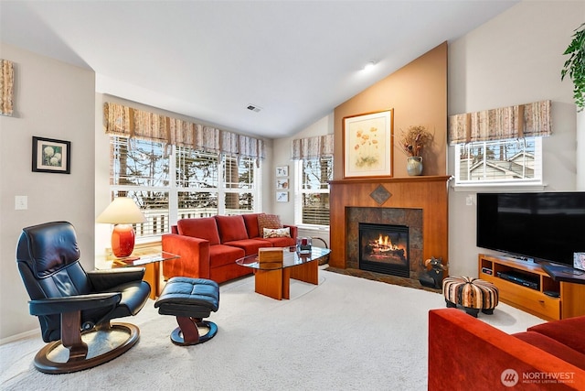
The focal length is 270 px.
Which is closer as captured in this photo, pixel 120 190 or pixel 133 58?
pixel 133 58

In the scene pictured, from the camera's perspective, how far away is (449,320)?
1217 millimetres

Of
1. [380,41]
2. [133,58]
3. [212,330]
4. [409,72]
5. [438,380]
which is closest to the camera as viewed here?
[438,380]

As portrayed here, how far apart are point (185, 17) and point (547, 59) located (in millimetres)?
4006

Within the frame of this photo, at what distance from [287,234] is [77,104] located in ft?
10.9

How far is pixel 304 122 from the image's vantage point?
520 centimetres

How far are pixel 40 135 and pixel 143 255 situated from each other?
1.51 meters

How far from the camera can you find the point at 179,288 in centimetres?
229

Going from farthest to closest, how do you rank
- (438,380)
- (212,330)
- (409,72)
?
(409,72) > (212,330) > (438,380)

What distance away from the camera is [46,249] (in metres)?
1.95

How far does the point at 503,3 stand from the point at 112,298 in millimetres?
5031

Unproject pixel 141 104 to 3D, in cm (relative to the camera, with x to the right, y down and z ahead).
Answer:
(-213, -127, 379)

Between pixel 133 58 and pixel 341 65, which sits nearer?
pixel 133 58

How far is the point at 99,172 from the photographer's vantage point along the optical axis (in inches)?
134

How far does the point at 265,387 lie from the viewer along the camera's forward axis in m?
1.68

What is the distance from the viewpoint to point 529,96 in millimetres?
3244

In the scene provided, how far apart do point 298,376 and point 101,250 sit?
2929 mm

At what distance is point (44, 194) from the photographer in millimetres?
2432

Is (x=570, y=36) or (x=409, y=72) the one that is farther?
(x=409, y=72)

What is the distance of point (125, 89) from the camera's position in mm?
3316

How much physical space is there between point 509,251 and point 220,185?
4.37 m

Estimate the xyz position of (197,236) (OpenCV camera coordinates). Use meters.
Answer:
(-1.37, 0.59, 3.89)

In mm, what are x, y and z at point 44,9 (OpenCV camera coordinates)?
(-1924, -1439, 2090)
